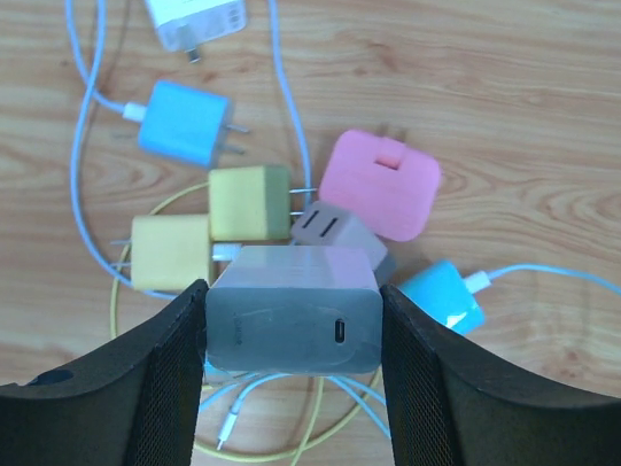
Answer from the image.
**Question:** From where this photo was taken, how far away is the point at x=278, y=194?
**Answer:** 9.6 in

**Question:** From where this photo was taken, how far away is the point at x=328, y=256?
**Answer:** 6.7 in

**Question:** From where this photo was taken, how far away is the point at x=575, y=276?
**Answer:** 11.0 in

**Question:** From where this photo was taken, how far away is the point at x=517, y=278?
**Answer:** 10.9 in

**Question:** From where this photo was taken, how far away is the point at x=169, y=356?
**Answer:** 3.7 in

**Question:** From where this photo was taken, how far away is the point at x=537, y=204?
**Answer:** 11.2 in

